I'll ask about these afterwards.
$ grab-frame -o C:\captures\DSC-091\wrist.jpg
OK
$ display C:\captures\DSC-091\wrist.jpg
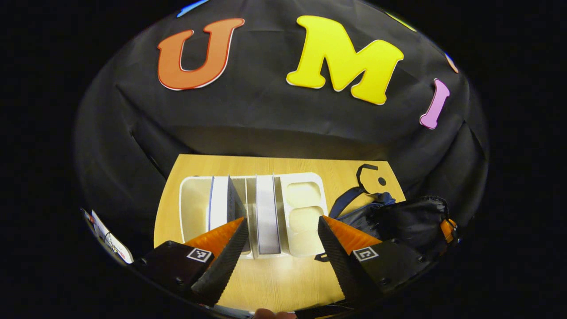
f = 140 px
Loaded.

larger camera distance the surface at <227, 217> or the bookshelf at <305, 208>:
The bookshelf at <305, 208>.
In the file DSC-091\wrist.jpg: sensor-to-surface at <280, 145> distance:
20.5 in.
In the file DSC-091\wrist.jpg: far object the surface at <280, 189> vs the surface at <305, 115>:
The surface at <305, 115>.
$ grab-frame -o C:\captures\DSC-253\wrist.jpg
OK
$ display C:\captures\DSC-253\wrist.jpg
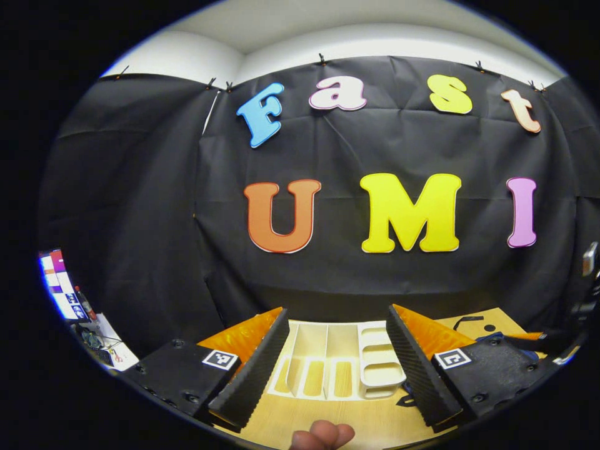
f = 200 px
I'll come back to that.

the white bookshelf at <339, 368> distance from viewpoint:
16.4 in.
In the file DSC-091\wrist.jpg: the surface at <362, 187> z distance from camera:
20.0 in.
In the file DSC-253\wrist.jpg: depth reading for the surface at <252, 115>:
28.5 in.
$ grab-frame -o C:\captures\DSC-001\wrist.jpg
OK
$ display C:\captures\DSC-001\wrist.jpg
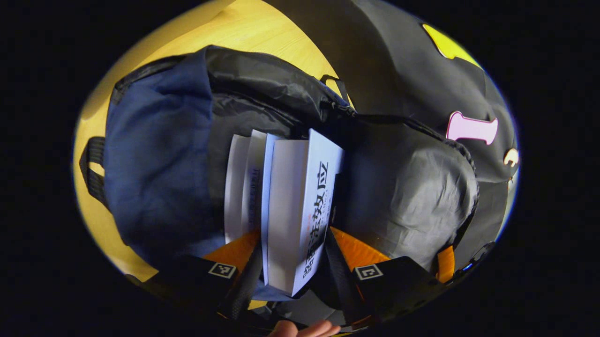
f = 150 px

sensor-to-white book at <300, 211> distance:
3.3 in.
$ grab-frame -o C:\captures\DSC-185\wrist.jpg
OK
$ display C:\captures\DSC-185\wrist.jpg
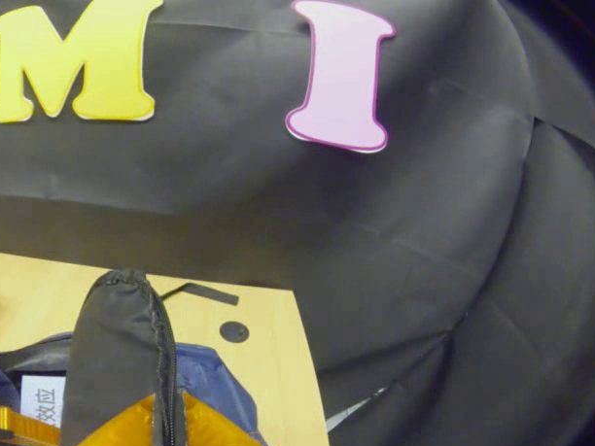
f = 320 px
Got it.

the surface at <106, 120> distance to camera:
18.1 in.
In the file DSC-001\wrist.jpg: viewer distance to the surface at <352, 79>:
13.5 in.
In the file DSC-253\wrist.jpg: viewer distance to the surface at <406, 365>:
2.8 in.
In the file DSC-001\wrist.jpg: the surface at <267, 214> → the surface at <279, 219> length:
0.4 in.
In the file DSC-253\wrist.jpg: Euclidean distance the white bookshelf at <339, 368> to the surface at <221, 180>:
33.2 in.
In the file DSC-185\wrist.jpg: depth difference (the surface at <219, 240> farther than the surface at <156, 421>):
20.3 in.
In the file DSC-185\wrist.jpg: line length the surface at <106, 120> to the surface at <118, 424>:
21.4 in.
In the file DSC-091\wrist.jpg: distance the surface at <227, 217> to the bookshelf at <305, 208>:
6.8 in.
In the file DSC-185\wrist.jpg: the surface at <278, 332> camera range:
22.7 in.
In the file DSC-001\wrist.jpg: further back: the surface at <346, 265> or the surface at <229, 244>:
The surface at <229, 244>.
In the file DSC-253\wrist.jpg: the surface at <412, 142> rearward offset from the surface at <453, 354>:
18.8 in.
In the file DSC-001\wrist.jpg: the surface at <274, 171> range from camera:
3.5 in.
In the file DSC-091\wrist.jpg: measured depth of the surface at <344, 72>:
11.0 in.
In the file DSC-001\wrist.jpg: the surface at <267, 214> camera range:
3.7 in.
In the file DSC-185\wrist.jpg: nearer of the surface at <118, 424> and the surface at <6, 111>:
The surface at <118, 424>.
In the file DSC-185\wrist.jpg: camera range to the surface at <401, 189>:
23.5 in.
